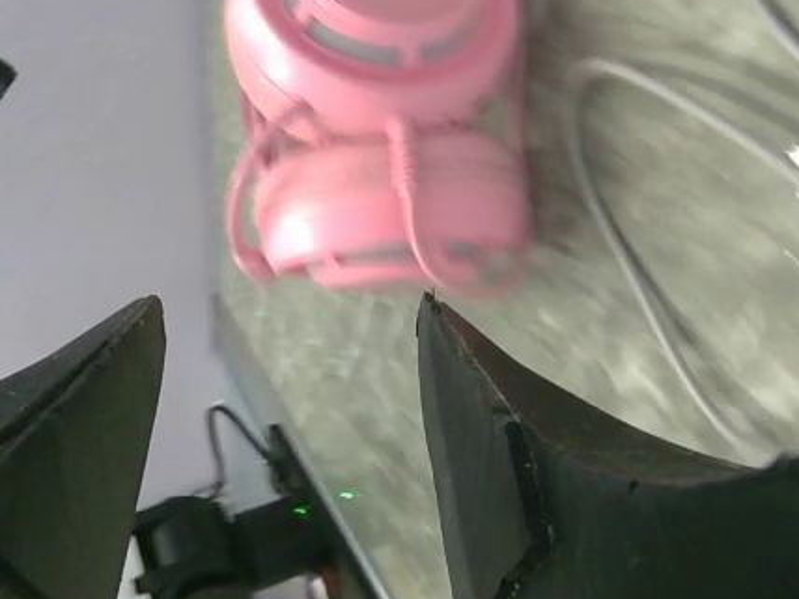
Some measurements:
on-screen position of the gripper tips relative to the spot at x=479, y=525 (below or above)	above
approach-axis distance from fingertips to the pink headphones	12.4 cm
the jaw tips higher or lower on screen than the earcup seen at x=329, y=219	lower
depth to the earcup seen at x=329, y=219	24.5 cm
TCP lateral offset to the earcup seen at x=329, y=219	1.0 cm right
